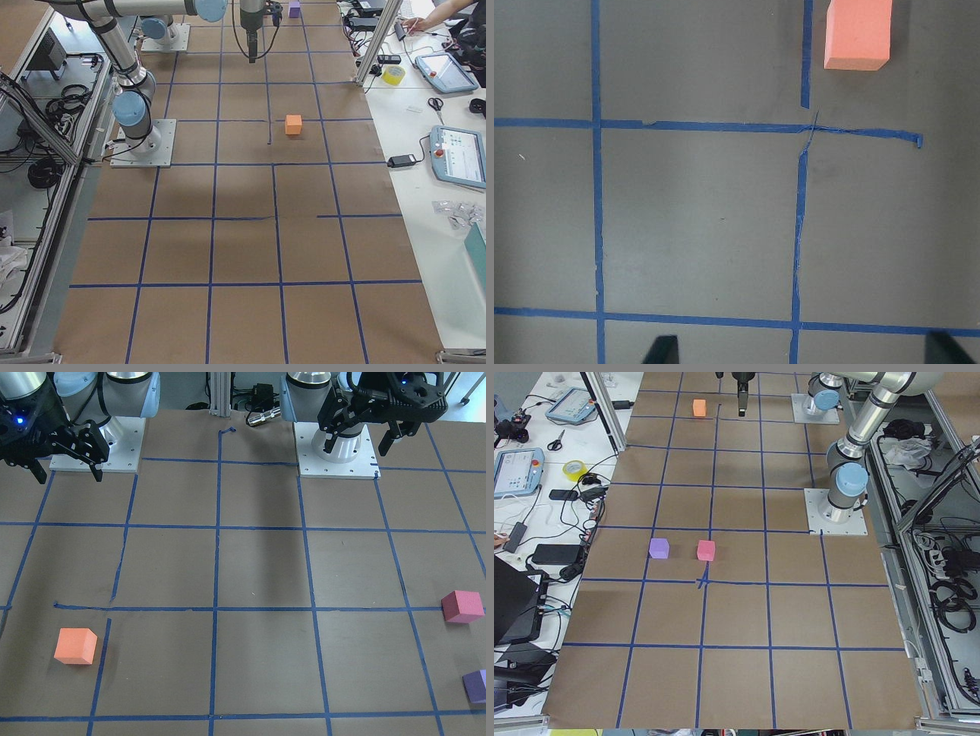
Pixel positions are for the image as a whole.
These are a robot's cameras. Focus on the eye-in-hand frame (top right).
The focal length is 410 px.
**Before grasping the orange block at 860,30, what lateral and vertical alignment move is needed? Report lengths in inches. Round it.**
3 inches to the right, 8 inches up

**How far is the orange block at 860,30 beyond where the jaws currently end, along the gripper axis? Report lengths in inches. Round it.**
Around 10 inches

